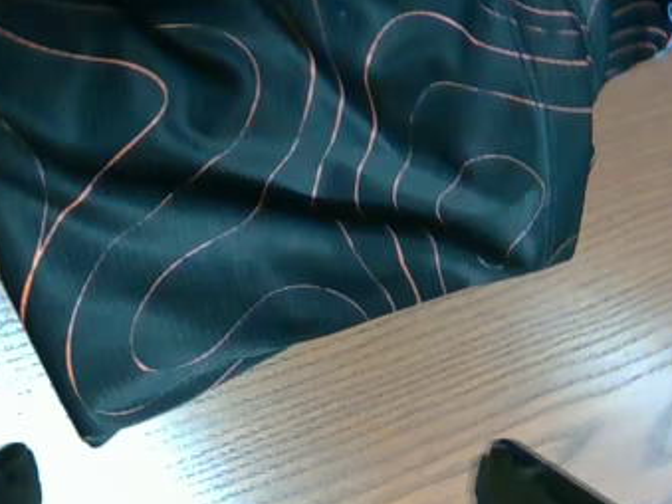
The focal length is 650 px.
Distance from the fingertips to the cloth at pixel (262, 80): 0.115 m.
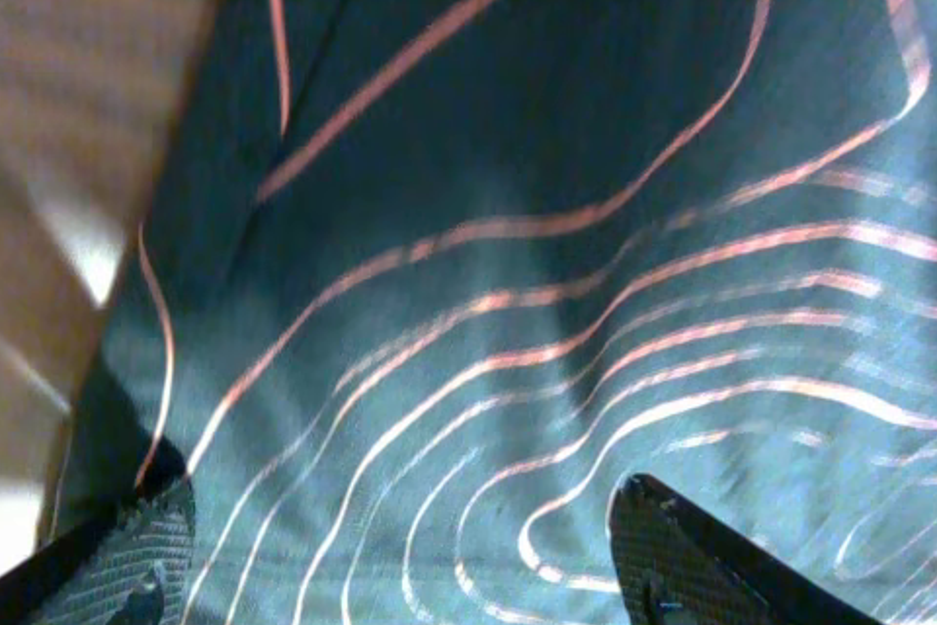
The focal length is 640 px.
Distance from the fingertips to the fabric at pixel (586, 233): 0.050 m.
